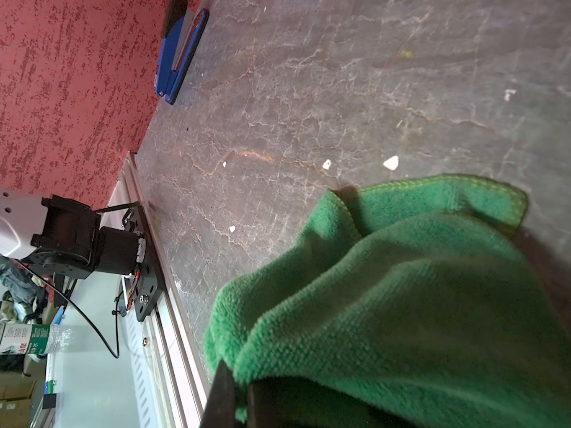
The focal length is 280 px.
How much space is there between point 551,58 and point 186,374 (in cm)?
34.1

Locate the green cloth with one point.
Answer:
[411, 318]

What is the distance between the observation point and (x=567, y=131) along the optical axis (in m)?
0.143

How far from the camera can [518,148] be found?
0.152m

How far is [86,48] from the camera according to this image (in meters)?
0.488

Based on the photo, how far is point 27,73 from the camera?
1.487 feet

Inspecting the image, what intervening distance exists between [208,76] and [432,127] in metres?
0.339

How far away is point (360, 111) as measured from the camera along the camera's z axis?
0.216 m

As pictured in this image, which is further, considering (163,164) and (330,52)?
(163,164)

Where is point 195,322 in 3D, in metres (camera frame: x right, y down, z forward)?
(-0.098, 0.108, 0.290)

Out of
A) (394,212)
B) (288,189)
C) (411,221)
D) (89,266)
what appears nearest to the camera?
(411,221)

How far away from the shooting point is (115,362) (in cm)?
40.1

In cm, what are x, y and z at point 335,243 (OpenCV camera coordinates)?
(2.9, 1.7, 18.2)

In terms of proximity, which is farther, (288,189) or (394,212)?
(288,189)

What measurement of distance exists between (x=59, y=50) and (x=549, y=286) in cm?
69.7

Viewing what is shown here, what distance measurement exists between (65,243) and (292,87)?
0.309 meters

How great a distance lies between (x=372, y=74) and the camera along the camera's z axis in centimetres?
21.7

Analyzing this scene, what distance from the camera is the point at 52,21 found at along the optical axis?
44.2cm
